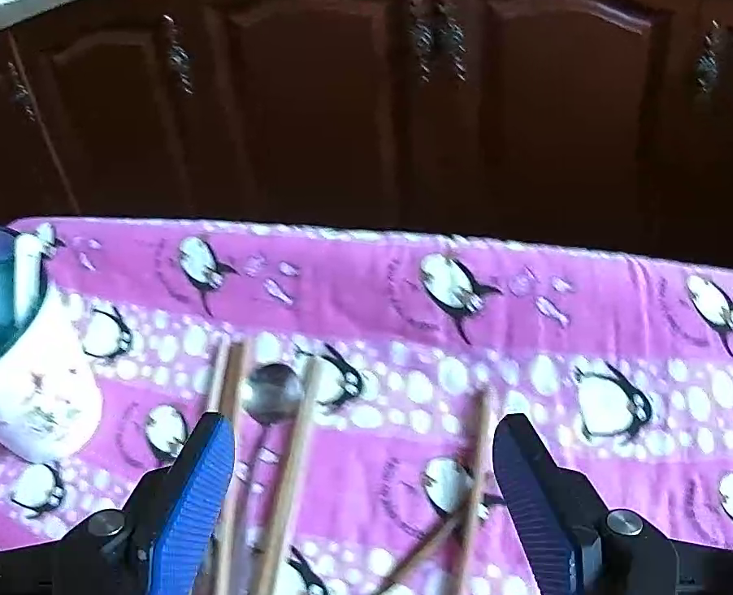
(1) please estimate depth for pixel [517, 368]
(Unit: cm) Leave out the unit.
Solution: 31.2
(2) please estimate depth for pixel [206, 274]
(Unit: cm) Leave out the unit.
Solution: 37.3
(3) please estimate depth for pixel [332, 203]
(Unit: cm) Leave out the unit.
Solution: 88.2
